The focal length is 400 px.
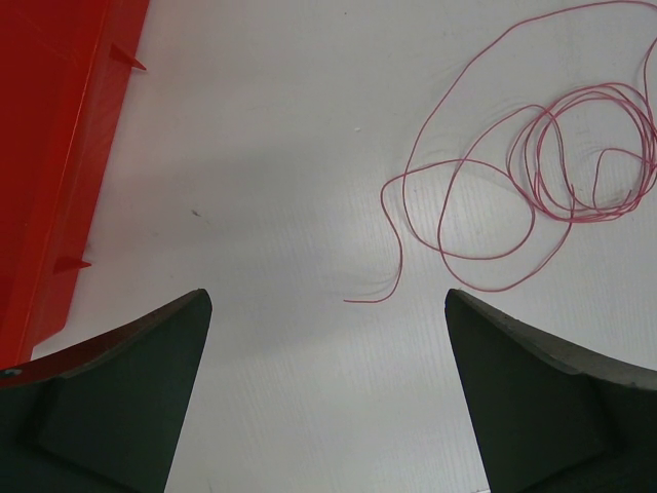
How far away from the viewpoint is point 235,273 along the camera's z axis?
1.005 feet

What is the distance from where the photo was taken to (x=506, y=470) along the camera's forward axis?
0.10 meters

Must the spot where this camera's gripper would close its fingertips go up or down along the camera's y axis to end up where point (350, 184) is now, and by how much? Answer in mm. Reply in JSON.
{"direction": "up", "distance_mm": 72}

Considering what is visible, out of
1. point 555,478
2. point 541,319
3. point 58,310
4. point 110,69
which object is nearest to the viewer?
point 555,478

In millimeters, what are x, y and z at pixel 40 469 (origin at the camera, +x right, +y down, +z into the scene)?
(-47, 35, 68)

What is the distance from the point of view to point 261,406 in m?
0.32

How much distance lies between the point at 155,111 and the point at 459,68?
226 mm

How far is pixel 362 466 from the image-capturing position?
0.33 metres

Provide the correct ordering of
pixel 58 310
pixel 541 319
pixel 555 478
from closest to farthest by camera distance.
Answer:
pixel 555 478 → pixel 58 310 → pixel 541 319

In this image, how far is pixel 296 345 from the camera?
313 mm

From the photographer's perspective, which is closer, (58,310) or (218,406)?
(58,310)

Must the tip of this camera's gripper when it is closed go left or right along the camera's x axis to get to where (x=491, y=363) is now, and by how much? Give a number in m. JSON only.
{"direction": "right", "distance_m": 0.049}

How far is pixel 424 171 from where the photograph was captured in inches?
11.77

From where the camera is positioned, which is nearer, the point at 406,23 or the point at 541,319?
the point at 406,23

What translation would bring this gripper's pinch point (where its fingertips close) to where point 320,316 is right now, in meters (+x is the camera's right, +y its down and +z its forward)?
(0.002, 0.028, 0.161)

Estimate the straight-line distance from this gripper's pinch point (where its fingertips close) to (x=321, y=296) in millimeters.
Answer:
160

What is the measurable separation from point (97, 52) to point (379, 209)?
200 millimetres

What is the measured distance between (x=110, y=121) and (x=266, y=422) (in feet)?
0.82

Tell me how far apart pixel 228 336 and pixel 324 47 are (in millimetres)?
227

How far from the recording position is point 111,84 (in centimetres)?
26.0

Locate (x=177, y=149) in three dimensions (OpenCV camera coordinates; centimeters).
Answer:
(-10.5, -8.1, 29.7)

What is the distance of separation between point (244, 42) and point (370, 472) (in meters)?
0.35

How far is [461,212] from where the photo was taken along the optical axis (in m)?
0.30

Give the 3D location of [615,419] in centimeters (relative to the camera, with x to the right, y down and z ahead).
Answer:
(4.6, 2.5, 6.0)

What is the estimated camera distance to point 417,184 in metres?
0.30

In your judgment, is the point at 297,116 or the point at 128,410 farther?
the point at 297,116

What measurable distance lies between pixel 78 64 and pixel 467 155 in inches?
10.00
